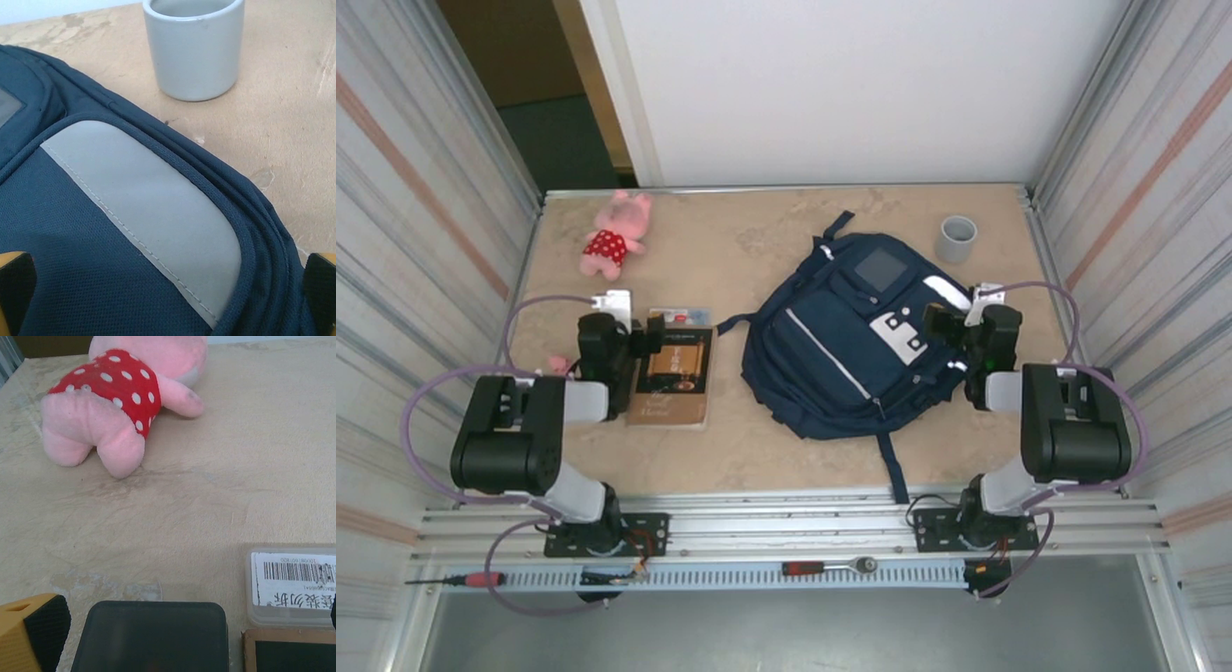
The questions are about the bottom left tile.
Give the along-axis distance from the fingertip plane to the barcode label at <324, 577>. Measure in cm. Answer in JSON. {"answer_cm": 4.5}
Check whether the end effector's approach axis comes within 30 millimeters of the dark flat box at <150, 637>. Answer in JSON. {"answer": false}
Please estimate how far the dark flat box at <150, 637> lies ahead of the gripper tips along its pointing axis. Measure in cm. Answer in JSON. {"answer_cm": 1.4}
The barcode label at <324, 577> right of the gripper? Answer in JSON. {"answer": true}
